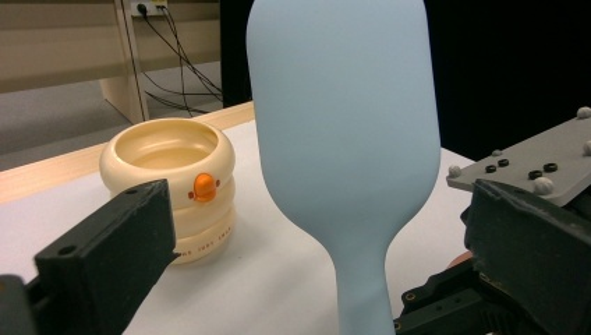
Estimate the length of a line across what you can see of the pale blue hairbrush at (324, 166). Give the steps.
Physical span ≈ 7.0 cm
Edges: (262, 174), (440, 154)
Span in pixels = √((440 - 262)² + (174 - 154)²) = 179 px
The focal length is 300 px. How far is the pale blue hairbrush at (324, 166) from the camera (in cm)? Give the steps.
Depth = focal length × physical span / span in pixels = 300 × 7.0 / 179 = 11.7 cm
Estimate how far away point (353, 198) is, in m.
0.113
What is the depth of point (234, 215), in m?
0.299
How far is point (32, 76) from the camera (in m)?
1.287
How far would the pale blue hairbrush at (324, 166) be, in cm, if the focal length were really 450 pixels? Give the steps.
Depth = focal length × physical span / span in pixels = 450 × 7.0 / 179 = 17.6 cm
